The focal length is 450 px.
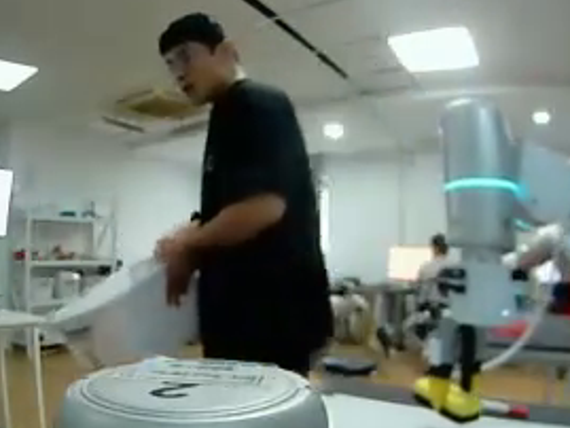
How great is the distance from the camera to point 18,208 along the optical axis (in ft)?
14.288

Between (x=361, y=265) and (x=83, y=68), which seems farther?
(x=361, y=265)

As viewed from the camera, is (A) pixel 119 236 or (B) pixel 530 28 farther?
(A) pixel 119 236

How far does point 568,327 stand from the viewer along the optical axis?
1758 millimetres

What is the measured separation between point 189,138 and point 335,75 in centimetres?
222.7

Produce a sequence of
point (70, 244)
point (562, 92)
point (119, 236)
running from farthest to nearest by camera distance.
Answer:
point (119, 236) → point (70, 244) → point (562, 92)

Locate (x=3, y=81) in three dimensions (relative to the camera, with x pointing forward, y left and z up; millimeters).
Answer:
(3293, 2395, 1282)

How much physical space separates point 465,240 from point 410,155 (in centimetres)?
506.4

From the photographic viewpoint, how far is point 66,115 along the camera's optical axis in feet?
14.693

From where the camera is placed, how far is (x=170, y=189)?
19.760 feet

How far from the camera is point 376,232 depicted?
5.433 m

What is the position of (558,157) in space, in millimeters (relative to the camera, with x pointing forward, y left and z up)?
(547, -388, 93)

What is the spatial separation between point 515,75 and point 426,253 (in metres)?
2.119

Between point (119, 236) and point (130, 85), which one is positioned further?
point (119, 236)

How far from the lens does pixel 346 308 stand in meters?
3.361

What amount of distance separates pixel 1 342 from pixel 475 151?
92.12 inches

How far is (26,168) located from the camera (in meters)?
4.480

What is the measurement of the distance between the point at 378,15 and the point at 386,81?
3.801 feet

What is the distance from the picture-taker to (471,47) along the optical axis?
3.040 metres

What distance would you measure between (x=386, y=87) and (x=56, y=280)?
3.908 meters

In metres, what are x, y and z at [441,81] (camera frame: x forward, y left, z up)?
(3.814, -1.450, 1.227)

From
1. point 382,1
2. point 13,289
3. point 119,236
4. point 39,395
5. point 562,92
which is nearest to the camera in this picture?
point 39,395

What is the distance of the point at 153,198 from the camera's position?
5806 millimetres
